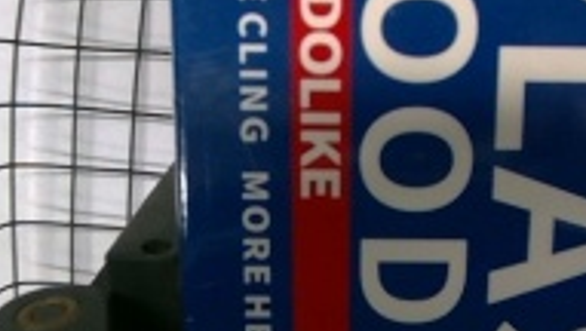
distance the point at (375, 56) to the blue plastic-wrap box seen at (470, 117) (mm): 9
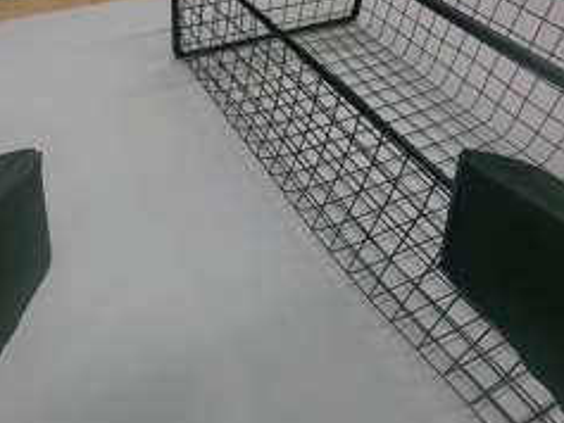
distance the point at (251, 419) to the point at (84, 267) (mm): 94
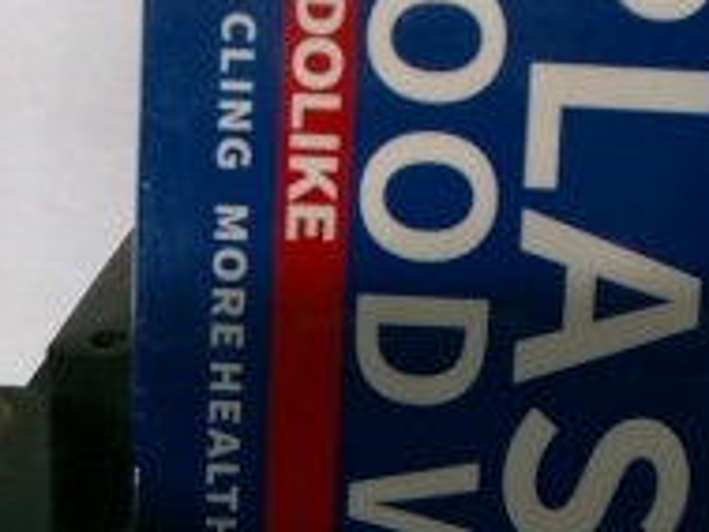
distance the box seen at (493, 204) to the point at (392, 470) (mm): 23
